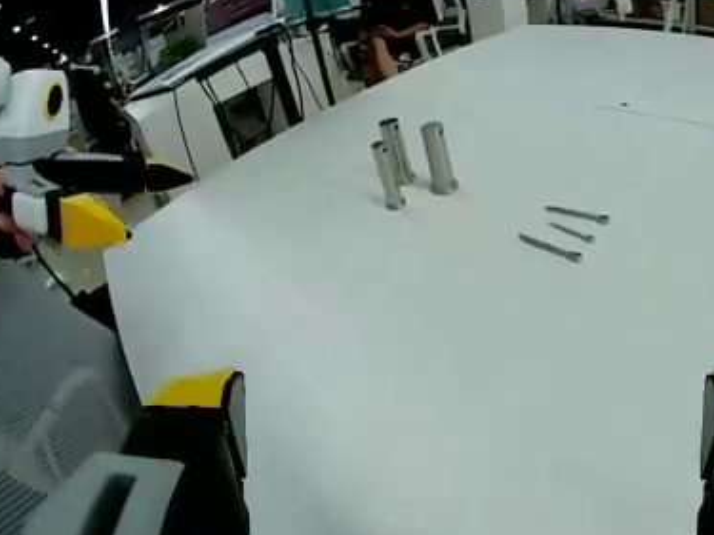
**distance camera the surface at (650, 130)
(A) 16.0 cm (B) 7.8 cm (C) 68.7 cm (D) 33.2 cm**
D

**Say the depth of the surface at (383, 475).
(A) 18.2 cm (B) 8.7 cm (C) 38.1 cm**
A

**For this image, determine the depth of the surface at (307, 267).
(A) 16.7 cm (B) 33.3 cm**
B

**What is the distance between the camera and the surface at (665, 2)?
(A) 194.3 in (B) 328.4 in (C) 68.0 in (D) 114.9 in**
D

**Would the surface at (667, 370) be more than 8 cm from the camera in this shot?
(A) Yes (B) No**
A

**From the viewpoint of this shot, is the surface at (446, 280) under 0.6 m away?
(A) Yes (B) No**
A

